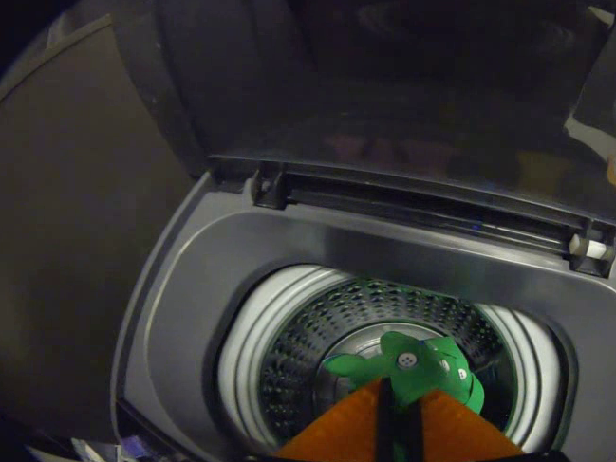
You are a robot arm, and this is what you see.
Estimate the distance that separates the surface at (x=508, y=144) and the surface at (x=480, y=221).
Answer:
About 7 cm
Estimate the distance that separates the surface at (x=611, y=106) and the surface at (x=566, y=123).
Answer:
About 4 cm
Estimate the distance that separates the surface at (x=586, y=79) and the surface at (x=604, y=239).
Answer:
About 15 cm
I'm trying to figure out if the surface at (x=429, y=72) or the surface at (x=480, y=221) is closer to the camera. Which?
Answer:
The surface at (x=429, y=72)
depth of the surface at (x=508, y=144)
Answer:
About 17 cm
Let me know whether the surface at (x=566, y=123) is farther from the camera than 28 cm.
Answer:
No
